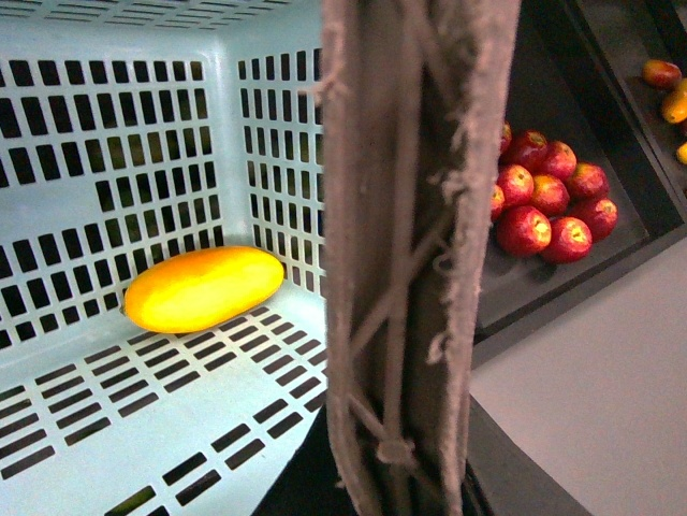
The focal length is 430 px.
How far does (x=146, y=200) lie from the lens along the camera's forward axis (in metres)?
0.30

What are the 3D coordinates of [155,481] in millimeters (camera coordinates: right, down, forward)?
(-97, 112, 220)

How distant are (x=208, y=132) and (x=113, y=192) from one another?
0.08 m

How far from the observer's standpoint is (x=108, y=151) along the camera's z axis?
0.915ft

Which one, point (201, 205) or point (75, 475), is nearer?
point (75, 475)

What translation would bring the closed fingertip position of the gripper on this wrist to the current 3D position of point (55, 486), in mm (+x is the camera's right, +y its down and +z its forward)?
(-158, 95, 116)

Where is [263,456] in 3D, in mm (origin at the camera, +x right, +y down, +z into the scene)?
(-43, 105, 233)

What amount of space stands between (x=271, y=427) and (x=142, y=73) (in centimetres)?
24.2

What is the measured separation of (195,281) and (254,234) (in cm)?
7.1

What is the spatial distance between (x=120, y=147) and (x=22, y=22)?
3.12 inches

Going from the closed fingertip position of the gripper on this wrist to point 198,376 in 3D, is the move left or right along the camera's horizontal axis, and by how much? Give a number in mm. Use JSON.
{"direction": "left", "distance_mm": 105}

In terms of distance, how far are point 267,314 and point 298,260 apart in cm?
5.0

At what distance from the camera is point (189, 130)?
12.34 inches

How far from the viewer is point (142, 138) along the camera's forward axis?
0.951 ft

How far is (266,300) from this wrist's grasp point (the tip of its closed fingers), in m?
0.26

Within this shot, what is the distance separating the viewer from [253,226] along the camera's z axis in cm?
35.0

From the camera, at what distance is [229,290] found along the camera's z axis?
31.0 cm

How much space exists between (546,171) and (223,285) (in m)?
0.61

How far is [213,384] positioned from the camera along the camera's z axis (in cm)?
27.4

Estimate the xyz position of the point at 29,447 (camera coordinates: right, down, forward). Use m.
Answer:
(-0.176, 0.103, 0.238)

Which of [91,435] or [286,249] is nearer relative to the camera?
[91,435]

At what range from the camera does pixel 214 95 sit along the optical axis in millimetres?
316

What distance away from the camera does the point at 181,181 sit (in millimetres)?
317

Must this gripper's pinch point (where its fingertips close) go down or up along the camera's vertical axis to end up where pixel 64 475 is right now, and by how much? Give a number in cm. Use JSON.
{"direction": "down", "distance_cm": 9.2}
